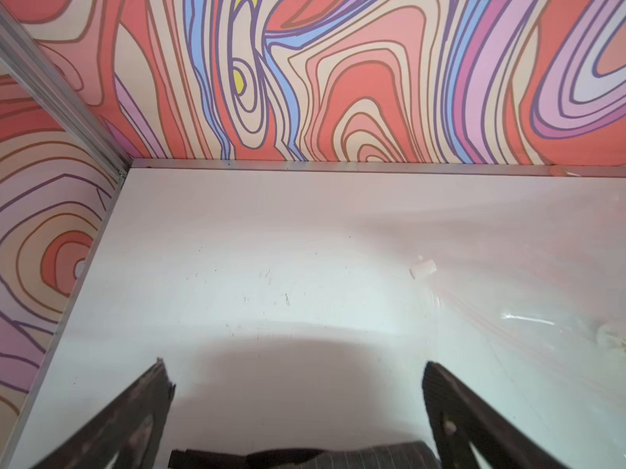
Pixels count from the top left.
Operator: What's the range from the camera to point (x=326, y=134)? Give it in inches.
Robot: Approx. 17.3 in.
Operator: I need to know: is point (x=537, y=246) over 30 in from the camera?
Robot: No.
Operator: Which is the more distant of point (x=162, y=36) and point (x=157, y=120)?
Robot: Point (x=157, y=120).
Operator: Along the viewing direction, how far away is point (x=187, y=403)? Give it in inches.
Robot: Approx. 12.2 in.
